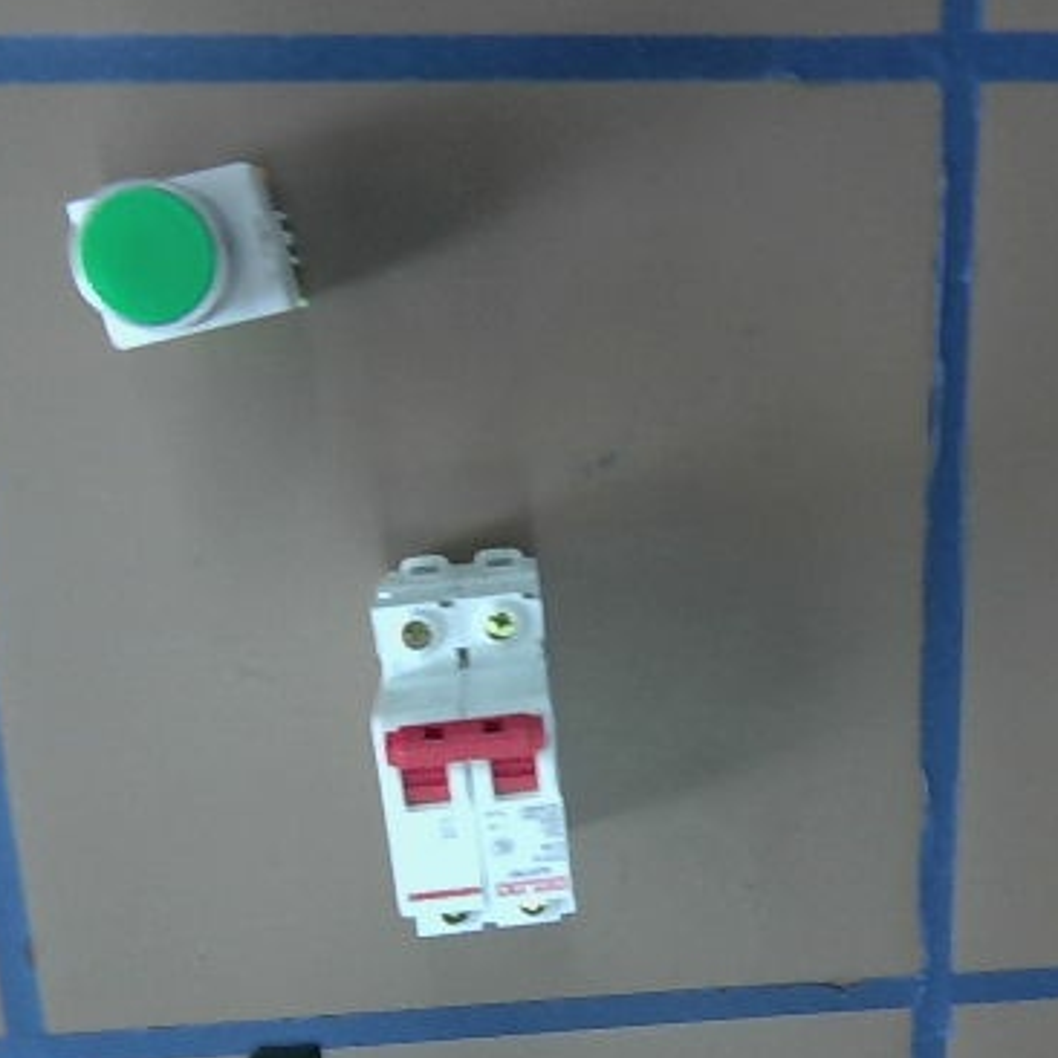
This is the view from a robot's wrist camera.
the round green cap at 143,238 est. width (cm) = 2.5
